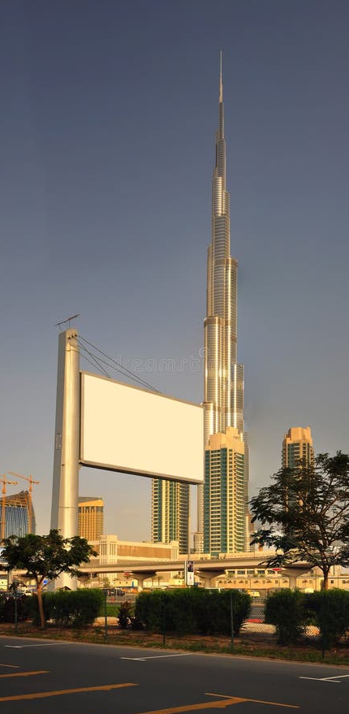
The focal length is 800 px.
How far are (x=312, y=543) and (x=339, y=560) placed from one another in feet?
4.88

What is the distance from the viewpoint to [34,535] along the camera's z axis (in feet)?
117

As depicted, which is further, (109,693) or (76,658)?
(76,658)

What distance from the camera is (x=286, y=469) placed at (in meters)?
39.0

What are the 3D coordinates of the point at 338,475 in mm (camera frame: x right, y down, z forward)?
(7903, 5734, 38406)

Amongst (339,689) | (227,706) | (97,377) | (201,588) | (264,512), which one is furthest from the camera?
(97,377)

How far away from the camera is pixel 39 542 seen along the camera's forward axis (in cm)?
3515

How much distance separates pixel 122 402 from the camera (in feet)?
173

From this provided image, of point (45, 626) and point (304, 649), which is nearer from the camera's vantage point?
point (304, 649)

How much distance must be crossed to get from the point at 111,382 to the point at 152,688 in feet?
118

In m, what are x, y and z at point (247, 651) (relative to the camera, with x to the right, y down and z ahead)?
(2.28, 9.16, 24.67)

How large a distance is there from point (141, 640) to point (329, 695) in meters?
14.1

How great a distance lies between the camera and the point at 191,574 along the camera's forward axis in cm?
3866

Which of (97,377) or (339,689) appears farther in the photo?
(97,377)

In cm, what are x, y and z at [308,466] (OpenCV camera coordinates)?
(682, 561, 4063)

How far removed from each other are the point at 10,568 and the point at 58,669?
55.0 feet

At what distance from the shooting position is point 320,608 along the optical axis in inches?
980

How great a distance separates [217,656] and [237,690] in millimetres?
8324

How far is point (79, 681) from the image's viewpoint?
1722 cm

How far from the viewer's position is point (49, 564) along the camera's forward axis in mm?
34955

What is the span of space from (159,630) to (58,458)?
18.9 metres

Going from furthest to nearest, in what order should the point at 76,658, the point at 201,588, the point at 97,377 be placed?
the point at 97,377
the point at 201,588
the point at 76,658

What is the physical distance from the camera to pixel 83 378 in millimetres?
49383
